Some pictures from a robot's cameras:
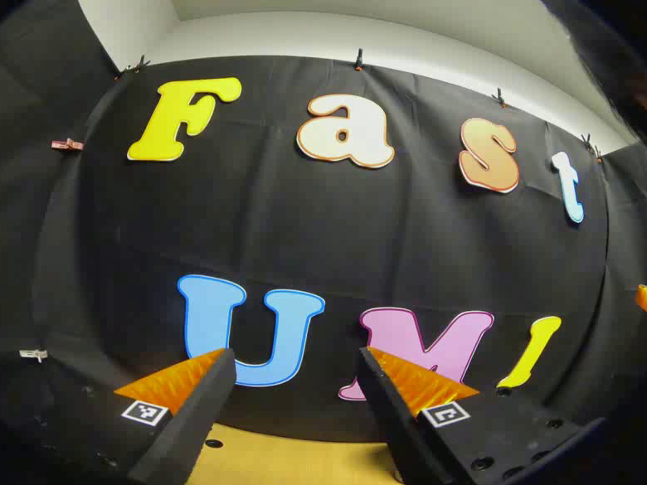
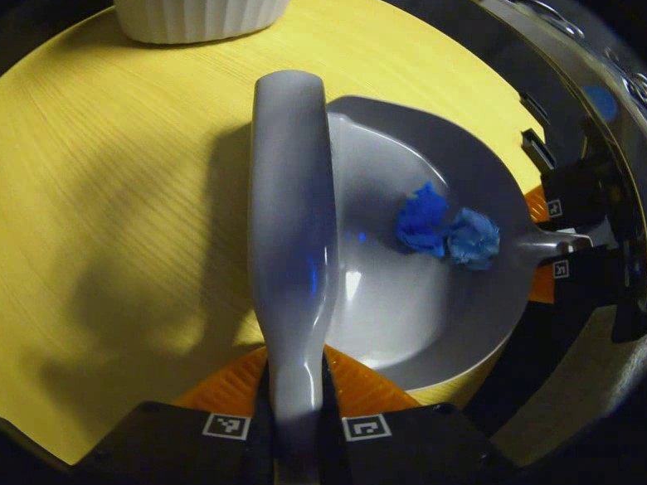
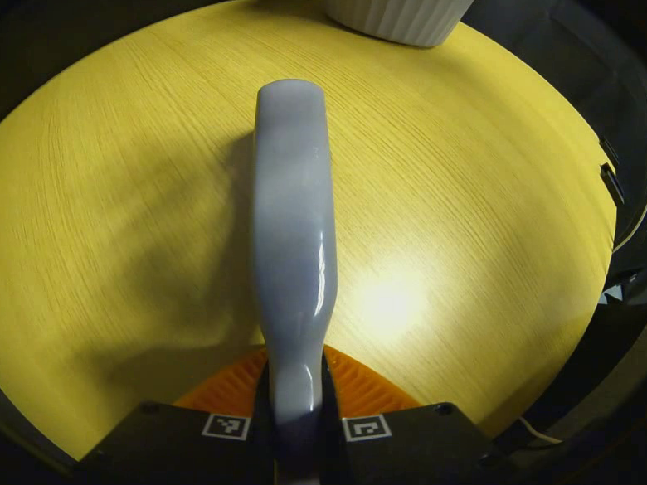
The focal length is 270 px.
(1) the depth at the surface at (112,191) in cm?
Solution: roughly 13.1 cm
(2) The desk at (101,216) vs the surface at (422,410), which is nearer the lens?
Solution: the surface at (422,410)
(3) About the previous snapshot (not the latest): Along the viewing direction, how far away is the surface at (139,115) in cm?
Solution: roughly 13.3 cm
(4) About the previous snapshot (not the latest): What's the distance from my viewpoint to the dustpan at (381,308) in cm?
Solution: roughly 16.8 cm
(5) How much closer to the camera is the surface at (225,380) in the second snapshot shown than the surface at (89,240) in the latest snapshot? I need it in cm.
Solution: 3.2 cm
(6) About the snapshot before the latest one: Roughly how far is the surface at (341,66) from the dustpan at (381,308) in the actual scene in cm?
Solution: roughly 23.2 cm
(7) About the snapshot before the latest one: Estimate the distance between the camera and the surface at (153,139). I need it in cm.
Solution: roughly 13.8 cm
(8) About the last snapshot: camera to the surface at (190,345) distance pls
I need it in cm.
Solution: roughly 12.8 cm
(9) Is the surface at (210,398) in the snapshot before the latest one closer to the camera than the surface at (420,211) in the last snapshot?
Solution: yes
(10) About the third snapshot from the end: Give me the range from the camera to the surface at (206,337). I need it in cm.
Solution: roughly 49.4 cm
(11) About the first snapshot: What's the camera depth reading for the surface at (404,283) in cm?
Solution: roughly 55.0 cm
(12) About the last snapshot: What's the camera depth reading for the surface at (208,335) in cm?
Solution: roughly 13.2 cm
